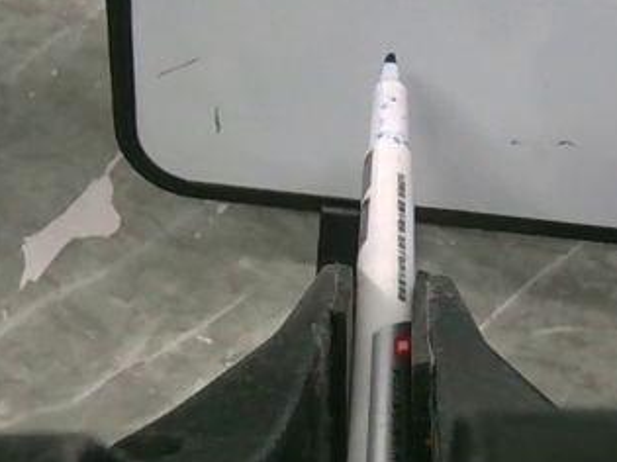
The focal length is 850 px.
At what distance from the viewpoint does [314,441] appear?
0.097m

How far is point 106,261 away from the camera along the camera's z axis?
262 mm

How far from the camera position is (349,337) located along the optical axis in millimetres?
132

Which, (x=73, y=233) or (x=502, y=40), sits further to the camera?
(x=73, y=233)

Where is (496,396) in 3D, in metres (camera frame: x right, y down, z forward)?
(0.021, 0.018, 0.092)

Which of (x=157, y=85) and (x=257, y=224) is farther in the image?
(x=257, y=224)

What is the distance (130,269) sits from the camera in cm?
26.2

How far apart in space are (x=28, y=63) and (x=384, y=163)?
0.155m

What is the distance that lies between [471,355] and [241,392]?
0.097ft

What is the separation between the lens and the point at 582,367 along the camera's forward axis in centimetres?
25.9

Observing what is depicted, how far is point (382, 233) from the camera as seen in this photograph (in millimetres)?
151

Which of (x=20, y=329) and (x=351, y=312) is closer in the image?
(x=351, y=312)

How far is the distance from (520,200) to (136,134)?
109 millimetres

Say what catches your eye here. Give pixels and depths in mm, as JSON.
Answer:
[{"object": "marker", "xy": [382, 200], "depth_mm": 157}]

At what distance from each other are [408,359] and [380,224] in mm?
31

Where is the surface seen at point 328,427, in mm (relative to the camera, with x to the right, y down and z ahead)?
(3, 25, 111)

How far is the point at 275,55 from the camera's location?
0.717ft

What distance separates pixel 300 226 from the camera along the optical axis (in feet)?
0.877
